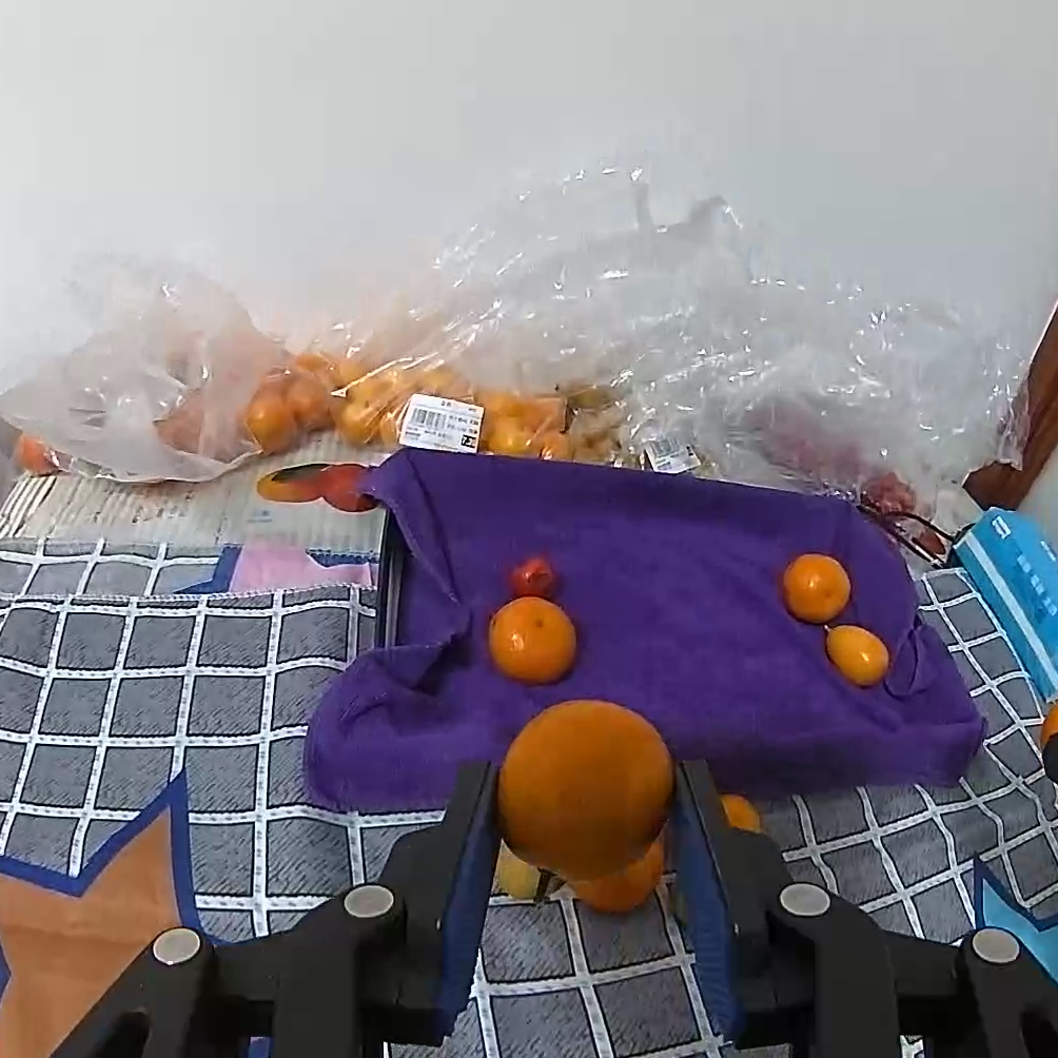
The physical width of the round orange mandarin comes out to 29 mm.
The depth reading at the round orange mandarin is 104 mm.
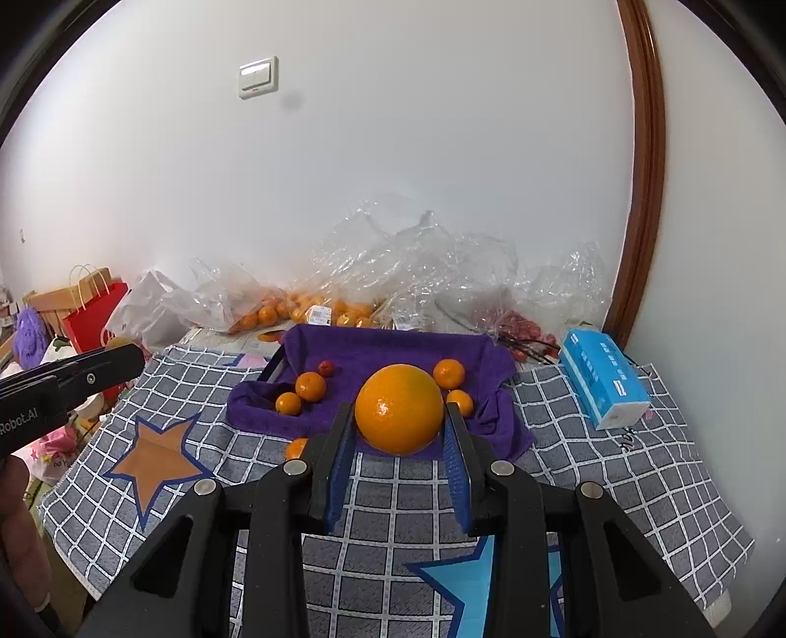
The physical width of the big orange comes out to 32 mm.
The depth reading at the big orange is 100 mm.
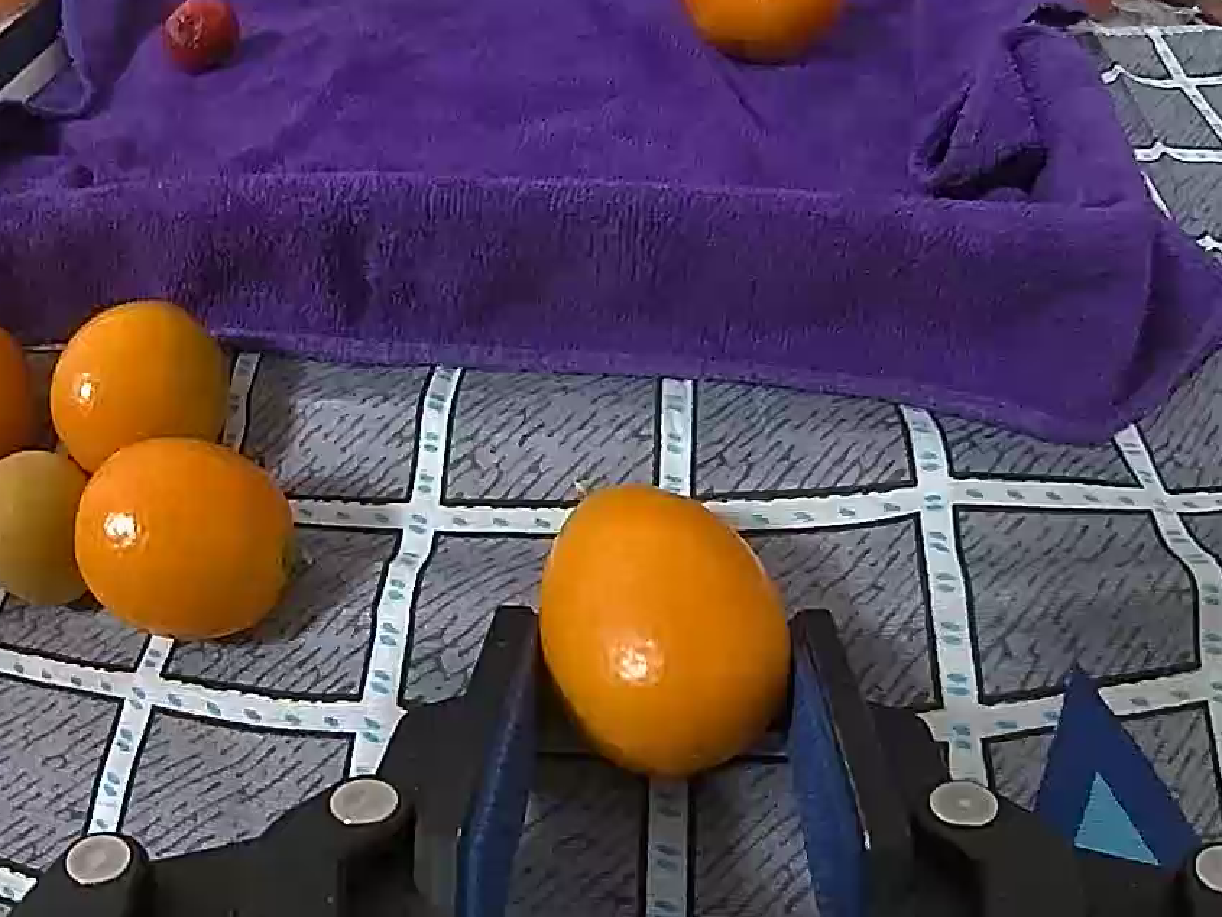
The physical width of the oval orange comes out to 30 mm.
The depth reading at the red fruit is 234 mm.
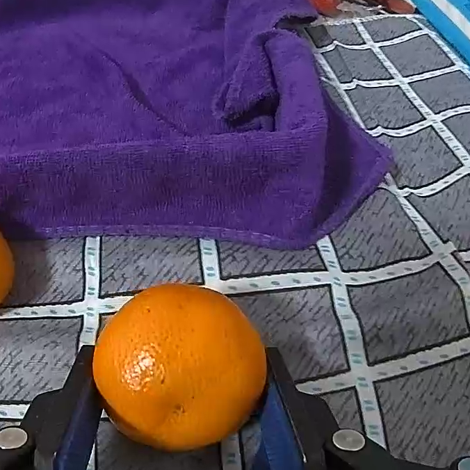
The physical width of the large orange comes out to 39 mm.
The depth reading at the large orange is 88 mm.
